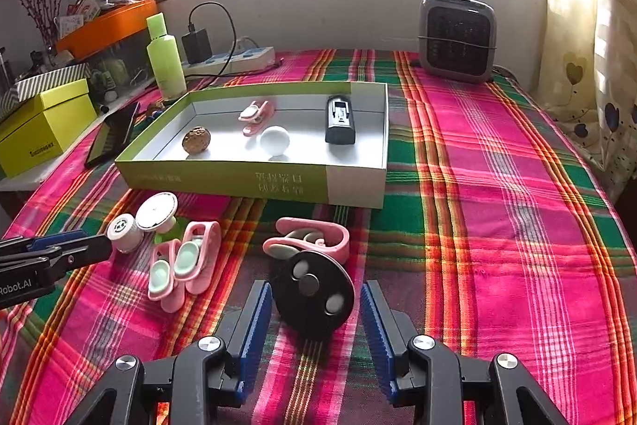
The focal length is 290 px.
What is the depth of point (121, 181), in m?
0.26
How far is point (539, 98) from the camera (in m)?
0.47
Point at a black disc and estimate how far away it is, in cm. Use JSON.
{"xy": [313, 292], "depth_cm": 13.2}
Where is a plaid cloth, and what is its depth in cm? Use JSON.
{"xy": [497, 239], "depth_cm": 16.4}
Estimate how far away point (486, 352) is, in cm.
11.7
